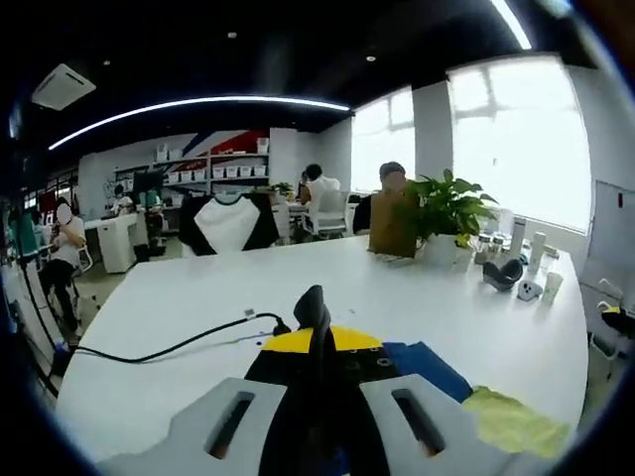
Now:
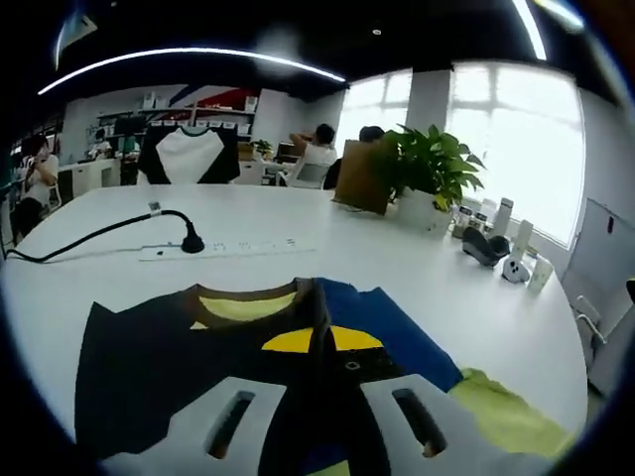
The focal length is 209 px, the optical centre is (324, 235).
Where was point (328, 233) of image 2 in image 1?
[375, 295]
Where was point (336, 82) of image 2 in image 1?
[341, 112]
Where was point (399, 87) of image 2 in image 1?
[402, 107]
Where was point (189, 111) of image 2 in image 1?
[204, 160]
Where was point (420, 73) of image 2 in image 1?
[419, 90]
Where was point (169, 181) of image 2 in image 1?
[214, 251]
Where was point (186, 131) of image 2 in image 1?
[219, 200]
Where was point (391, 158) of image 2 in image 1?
[415, 211]
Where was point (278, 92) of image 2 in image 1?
[286, 129]
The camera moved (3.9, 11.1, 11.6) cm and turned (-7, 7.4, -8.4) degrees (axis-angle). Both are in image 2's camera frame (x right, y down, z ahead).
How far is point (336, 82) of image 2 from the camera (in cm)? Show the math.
Match in image 1: (341, 112)
Lens distortion: too large to triangulate
Estimated depth ≈ 357.3 cm
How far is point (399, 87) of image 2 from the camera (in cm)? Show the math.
Match in image 1: (402, 107)
Lens distortion: too large to triangulate
Estimated depth ≈ 248.0 cm
